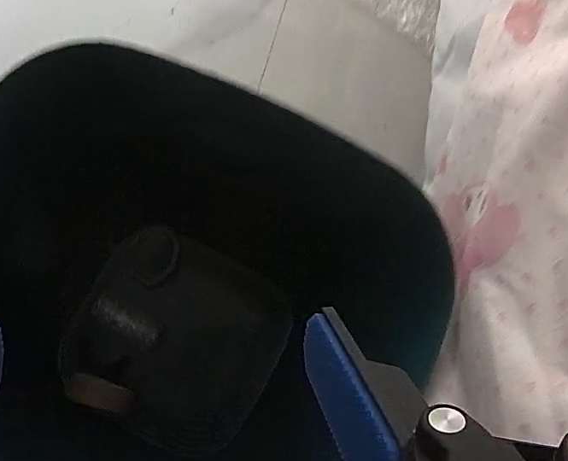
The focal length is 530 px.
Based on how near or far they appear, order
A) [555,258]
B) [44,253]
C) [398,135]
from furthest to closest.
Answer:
[398,135] → [44,253] → [555,258]

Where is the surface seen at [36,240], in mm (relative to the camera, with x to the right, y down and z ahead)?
(-153, 8, 302)

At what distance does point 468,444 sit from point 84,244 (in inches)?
14.59

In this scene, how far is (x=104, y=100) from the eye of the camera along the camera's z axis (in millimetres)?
230

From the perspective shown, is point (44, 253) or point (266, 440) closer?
point (44, 253)

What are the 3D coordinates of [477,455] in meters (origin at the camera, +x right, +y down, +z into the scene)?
(0.034, 0.037, 0.078)

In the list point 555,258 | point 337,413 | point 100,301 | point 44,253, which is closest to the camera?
point 337,413

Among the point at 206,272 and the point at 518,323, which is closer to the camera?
the point at 518,323

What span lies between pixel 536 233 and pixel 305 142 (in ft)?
0.336

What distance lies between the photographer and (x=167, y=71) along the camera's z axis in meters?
0.213

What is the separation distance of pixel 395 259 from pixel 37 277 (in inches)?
9.63

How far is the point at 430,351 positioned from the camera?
202mm

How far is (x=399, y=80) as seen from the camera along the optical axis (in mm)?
547

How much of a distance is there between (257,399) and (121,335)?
13.3 cm

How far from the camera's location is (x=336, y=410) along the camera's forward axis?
10.3cm

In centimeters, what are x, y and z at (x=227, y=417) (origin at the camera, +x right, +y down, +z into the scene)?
(-4.3, 16.6, 44.3)

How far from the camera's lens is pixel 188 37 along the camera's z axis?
53.0cm

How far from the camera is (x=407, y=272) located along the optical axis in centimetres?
22.8

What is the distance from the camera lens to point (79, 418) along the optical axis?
0.400 meters

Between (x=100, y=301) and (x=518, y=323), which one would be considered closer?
(x=518, y=323)

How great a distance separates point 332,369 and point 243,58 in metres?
0.475

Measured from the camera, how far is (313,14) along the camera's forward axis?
0.555 metres

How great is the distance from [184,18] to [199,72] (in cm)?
37.0
